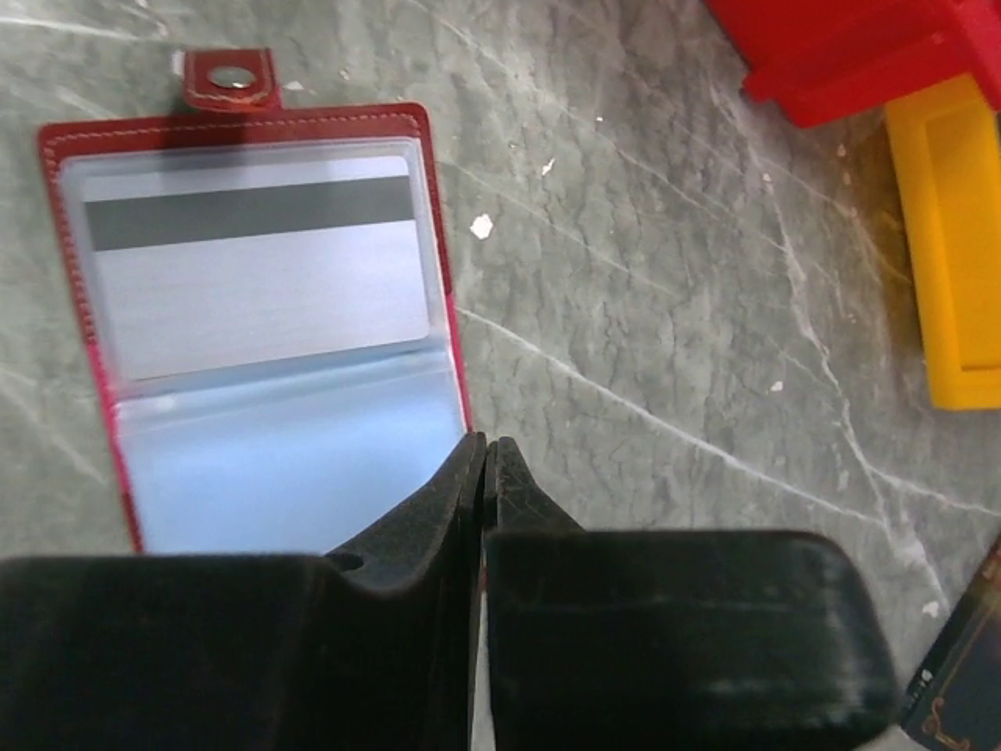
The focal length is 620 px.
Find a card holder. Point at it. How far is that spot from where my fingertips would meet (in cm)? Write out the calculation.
Where the fingertips would meet: at (499, 440), depth ~ 14.9 cm
Card holder: at (255, 254), depth ~ 17.2 cm
Forward = object depth - fingertip depth = 17.2 - 14.9 = 2.3 cm
Right of the fingertips ~ -6.9 cm
Down from the fingertips ~ -5.0 cm
Straight-line distance = sqrt(forward**2 + right**2 + down**2) = sqrt(2.3**2 + (-6.9)**2 + (-5.0)**2) = 8.8 cm
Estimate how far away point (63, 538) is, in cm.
17.6
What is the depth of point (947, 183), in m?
0.20
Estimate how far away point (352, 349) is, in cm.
18.7
